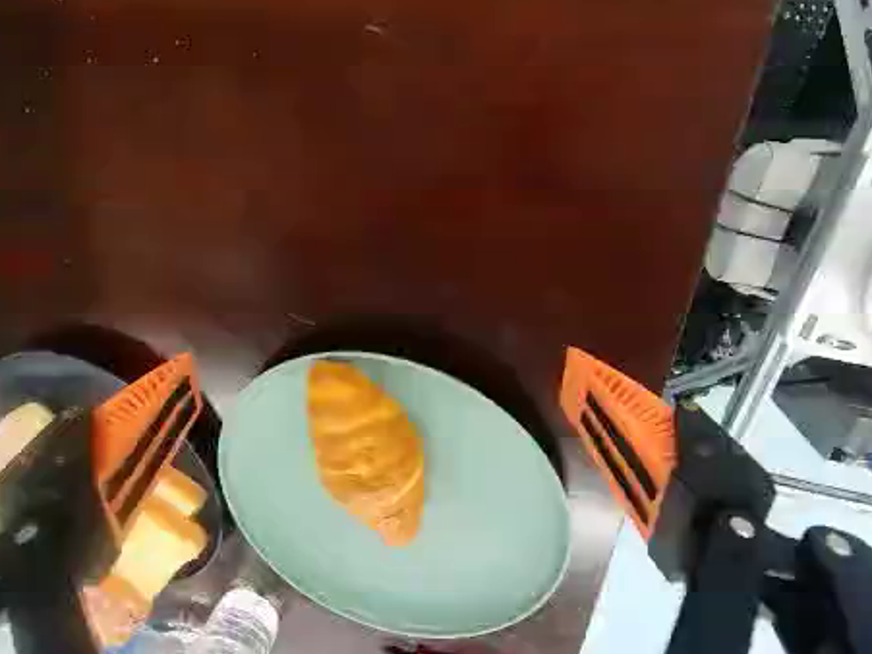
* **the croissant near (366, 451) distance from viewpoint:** 27.4 cm
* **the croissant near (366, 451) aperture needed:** 6.7 cm
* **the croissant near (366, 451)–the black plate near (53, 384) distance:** 28.7 cm
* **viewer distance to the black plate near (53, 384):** 38.4 cm
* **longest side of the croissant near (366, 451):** 9.6 cm
